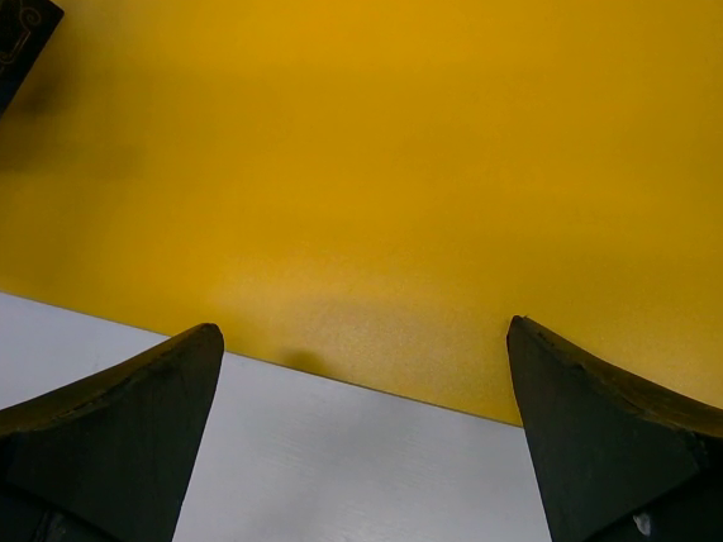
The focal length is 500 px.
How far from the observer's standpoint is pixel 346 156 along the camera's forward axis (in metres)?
0.18

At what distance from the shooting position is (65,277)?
0.705ft

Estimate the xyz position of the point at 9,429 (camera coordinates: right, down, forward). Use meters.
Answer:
(-0.052, 0.024, 0.076)

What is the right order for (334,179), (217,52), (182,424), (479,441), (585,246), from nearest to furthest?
(182,424), (585,246), (334,179), (217,52), (479,441)

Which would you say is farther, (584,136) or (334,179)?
(334,179)

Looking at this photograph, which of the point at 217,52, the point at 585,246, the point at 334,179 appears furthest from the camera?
the point at 217,52

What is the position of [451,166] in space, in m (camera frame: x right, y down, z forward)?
(0.031, -0.036, 0.170)

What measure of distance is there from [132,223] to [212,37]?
0.09 meters

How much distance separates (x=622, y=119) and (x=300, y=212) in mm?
113

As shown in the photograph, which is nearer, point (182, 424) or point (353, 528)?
point (182, 424)

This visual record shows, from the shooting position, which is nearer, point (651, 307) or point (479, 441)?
point (651, 307)

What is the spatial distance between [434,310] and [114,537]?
0.337ft

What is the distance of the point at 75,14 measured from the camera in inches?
9.75

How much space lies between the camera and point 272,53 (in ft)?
0.68

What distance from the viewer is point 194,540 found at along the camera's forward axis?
0.45 m

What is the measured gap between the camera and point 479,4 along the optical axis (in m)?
0.18

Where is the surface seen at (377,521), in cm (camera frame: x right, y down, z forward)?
(1.3, 20.1, 40.0)

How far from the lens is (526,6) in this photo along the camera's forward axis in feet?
0.57

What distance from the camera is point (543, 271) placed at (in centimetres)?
15.3

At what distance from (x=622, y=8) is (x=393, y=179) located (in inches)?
3.78

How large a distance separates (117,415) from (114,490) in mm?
13

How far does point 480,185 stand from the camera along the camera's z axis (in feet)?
0.54

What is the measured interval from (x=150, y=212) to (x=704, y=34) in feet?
0.69
